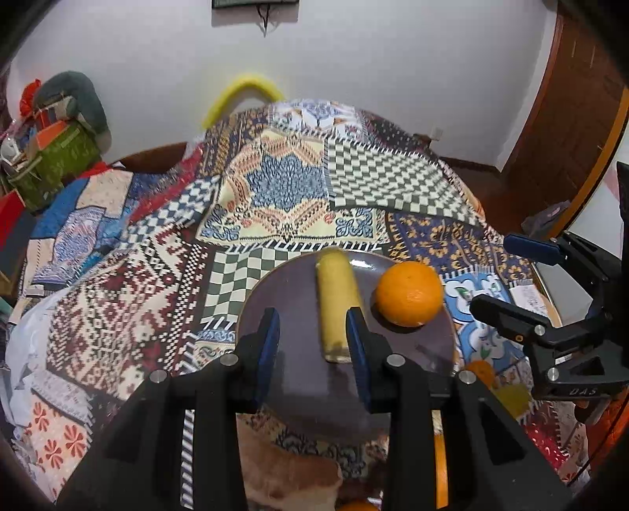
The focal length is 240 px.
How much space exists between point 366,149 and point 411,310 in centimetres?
35.2

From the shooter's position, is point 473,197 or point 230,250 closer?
point 230,250

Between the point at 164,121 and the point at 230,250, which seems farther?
the point at 164,121

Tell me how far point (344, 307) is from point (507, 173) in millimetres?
2269

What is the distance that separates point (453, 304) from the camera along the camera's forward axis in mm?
226

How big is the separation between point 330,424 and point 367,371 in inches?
4.15

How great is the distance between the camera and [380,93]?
1148mm

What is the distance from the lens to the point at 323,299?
0.668 ft

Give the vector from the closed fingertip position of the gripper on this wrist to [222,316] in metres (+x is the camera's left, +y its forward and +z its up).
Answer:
(0.082, 0.069, -0.021)

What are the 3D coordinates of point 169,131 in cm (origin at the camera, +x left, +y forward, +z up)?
(82.2, 105.8, 68.6)

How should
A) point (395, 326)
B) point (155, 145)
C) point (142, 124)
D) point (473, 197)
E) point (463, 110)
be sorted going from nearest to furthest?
1. point (395, 326)
2. point (473, 197)
3. point (142, 124)
4. point (155, 145)
5. point (463, 110)

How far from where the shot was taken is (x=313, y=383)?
0.567 ft

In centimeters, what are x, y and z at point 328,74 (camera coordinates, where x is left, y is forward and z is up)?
(-6.9, 102.2, 94.4)

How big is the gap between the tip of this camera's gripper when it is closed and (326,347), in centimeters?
5.8

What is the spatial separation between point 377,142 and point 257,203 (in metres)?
0.291

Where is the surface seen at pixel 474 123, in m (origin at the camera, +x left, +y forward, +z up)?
(-1.205, 1.341, 0.982)

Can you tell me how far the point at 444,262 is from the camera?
0.276 m

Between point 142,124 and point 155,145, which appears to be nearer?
point 142,124

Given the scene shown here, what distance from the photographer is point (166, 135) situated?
1071 millimetres

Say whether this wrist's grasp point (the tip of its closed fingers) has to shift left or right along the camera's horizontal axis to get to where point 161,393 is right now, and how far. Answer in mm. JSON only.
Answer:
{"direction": "left", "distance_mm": 49}

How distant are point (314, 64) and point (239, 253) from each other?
3.920 feet

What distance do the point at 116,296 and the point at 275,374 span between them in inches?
7.17

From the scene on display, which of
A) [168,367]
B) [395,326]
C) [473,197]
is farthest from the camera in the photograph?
[473,197]

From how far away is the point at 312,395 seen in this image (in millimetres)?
164

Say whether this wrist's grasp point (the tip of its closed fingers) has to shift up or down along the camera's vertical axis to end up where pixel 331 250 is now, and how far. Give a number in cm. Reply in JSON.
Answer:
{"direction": "up", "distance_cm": 3.8}

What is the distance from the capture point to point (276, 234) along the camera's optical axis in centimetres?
28.7

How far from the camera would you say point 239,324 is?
0.193 m
